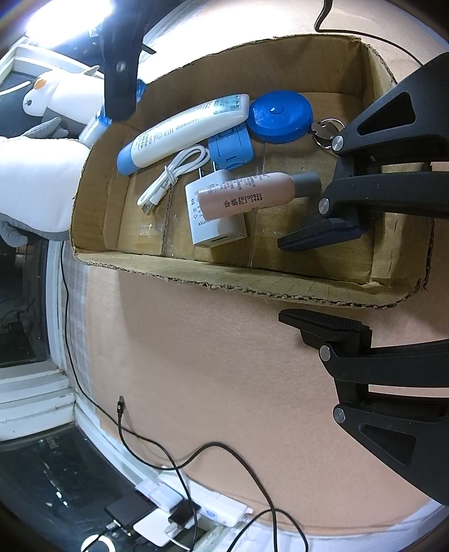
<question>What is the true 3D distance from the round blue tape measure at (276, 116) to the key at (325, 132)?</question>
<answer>3.5 cm</answer>
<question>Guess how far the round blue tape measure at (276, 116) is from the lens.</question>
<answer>11.4 cm</answer>
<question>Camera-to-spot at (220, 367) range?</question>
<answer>16.0 cm</answer>
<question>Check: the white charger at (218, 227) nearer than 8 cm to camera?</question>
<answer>No</answer>
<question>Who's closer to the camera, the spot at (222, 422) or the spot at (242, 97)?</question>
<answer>The spot at (242, 97)</answer>
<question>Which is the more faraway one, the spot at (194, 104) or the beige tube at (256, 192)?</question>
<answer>The spot at (194, 104)</answer>
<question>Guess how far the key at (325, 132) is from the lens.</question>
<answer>10.9 cm</answer>
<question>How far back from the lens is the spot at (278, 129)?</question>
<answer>11.5 cm</answer>
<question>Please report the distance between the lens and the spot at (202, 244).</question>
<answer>14.2 cm</answer>
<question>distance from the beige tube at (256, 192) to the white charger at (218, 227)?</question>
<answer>3.5 cm</answer>
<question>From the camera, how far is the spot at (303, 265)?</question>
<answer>12.6 cm</answer>
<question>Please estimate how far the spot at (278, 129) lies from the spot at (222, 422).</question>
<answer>23.6 cm</answer>
